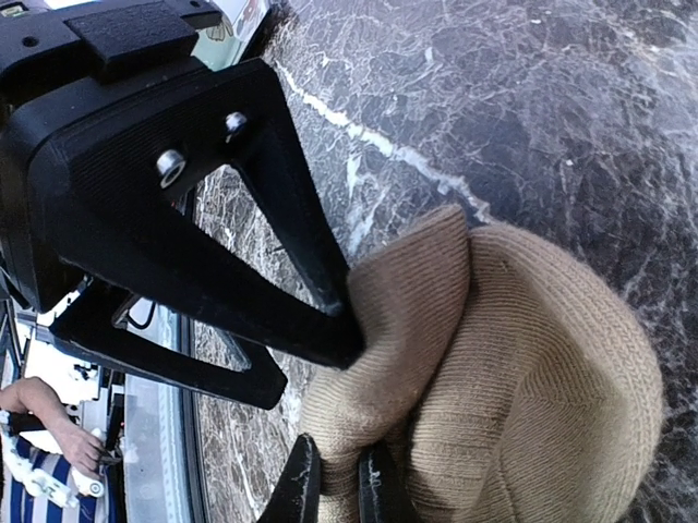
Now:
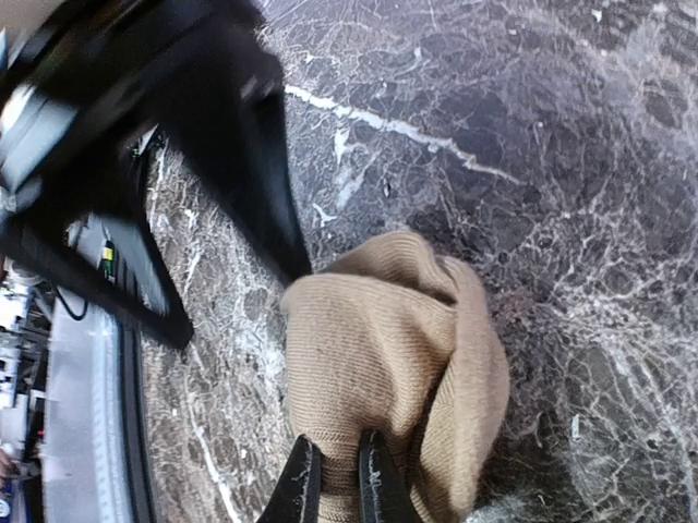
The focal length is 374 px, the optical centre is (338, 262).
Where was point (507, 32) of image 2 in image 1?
[529, 21]
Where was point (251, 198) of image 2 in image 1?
moved
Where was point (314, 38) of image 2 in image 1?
[330, 36]
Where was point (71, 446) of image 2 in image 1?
[144, 444]
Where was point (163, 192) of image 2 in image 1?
[208, 204]
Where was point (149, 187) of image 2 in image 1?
[198, 197]
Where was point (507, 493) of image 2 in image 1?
out of view
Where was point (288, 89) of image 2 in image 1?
[307, 99]
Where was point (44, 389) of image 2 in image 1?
[123, 385]
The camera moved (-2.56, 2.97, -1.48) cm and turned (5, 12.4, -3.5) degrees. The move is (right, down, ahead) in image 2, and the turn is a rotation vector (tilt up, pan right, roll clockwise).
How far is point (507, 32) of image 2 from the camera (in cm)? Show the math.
Same point in image 1: (529, 21)
Lens distortion: too large to triangulate
Depth by eye ~ 11.8 cm
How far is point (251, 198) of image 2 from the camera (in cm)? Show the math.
Same point in image 1: it moved, so can't triangulate
Depth by eye ~ 8.6 cm
